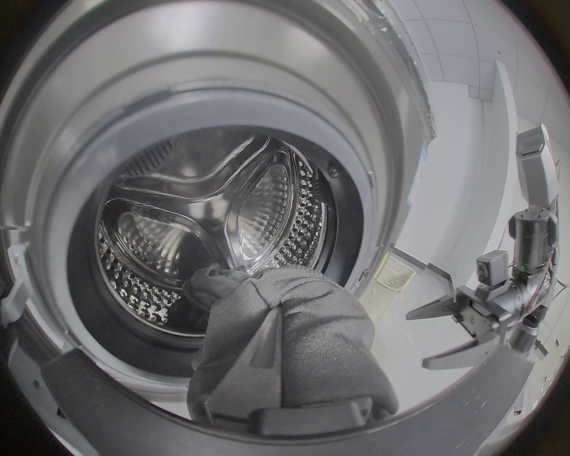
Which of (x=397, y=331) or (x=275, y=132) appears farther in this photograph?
(x=397, y=331)

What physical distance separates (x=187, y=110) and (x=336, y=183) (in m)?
0.129

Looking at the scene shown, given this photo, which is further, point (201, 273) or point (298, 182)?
point (298, 182)

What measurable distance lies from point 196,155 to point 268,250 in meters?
0.332

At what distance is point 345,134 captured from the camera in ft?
0.299

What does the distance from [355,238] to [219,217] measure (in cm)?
29.3

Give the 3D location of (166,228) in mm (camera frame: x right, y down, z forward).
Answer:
(-266, 1, 300)

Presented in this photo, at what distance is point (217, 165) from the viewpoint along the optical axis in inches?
11.83

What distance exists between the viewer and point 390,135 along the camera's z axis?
12.1 centimetres

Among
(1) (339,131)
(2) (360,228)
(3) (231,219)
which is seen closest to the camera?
(1) (339,131)

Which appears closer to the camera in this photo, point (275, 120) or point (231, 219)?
point (275, 120)

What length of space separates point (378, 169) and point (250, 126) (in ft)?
0.445

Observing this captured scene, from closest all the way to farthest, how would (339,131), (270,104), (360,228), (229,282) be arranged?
(270,104) < (339,131) < (360,228) < (229,282)

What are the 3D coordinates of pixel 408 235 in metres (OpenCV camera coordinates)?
(1.805, 0.115, 1.859)

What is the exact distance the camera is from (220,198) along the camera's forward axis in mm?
329

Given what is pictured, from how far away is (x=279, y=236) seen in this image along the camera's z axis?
48.6cm

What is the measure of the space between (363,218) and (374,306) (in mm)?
499

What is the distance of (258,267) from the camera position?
473 millimetres

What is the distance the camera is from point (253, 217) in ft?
1.370

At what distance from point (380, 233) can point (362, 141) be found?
5.85 inches

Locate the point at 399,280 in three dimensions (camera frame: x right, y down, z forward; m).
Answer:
(0.601, 0.278, 0.666)

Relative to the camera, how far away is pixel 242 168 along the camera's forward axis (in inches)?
13.10

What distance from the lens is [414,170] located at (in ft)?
0.602
